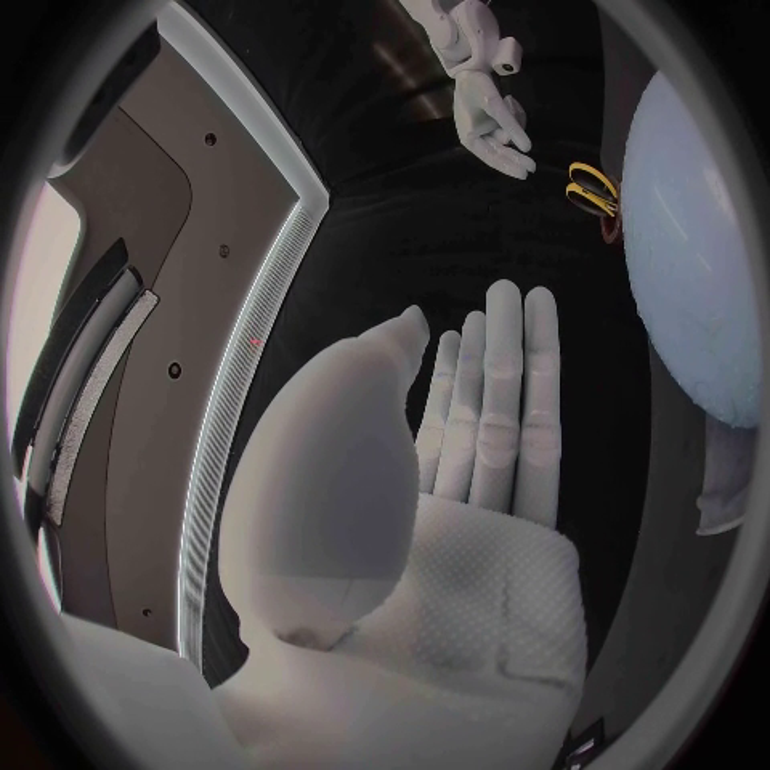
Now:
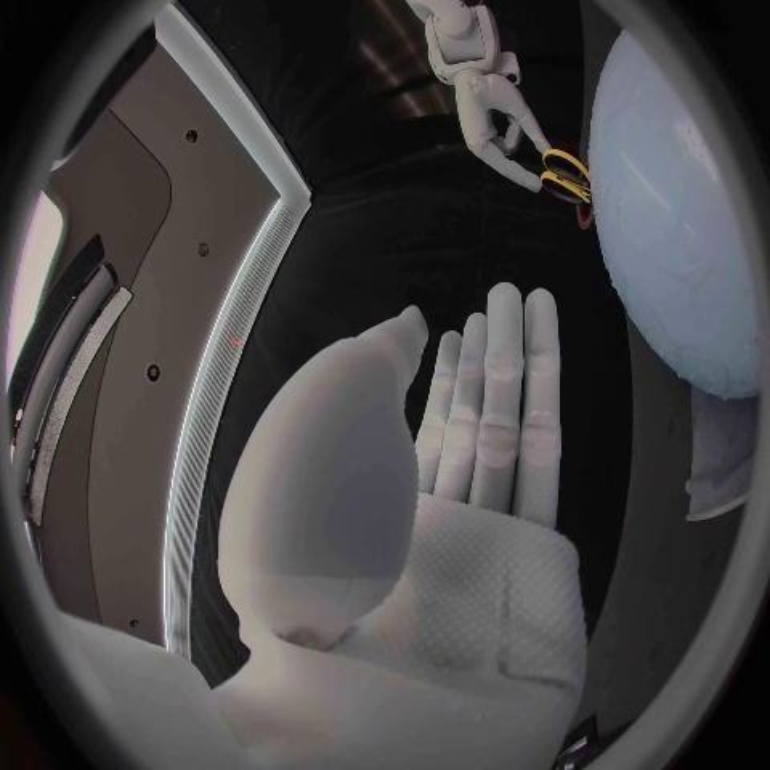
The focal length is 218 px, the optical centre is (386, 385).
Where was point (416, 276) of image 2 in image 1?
[436, 280]
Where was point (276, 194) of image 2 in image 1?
[295, 197]
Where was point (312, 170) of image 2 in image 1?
[330, 173]
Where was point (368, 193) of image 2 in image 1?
[386, 195]
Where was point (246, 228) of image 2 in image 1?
[265, 230]
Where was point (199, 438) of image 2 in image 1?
[218, 436]
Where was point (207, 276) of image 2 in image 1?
[228, 277]
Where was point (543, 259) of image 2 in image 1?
[562, 264]
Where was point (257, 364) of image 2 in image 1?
[277, 364]
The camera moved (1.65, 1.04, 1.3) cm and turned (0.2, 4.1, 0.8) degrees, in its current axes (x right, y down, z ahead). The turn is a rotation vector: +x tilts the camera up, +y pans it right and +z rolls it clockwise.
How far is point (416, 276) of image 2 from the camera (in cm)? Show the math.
Same point in image 1: (436, 280)
Lens distortion: too large to triangulate
Depth: about 81.2 cm
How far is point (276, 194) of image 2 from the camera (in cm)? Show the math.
Same point in image 1: (295, 197)
Lens distortion: too large to triangulate
Depth: about 107.8 cm
